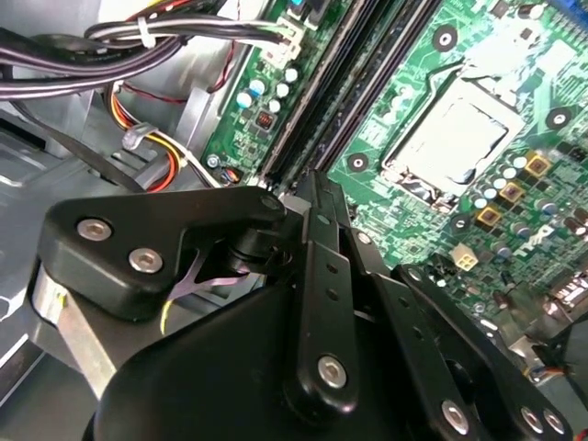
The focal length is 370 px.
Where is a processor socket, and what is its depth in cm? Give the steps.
Pixel: (466, 126)
Edges: (409, 192), (492, 95)
Size in pixels = √((492 − 409)² + (192 − 95)²) = 128 px
True size ≈ 6.6 cm
Depth = focal length × true size / size in pixels = 370 × 6.6 / 128 = 19.1 cm
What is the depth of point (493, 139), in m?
0.193
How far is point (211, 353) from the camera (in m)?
0.065
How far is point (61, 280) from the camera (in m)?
0.072
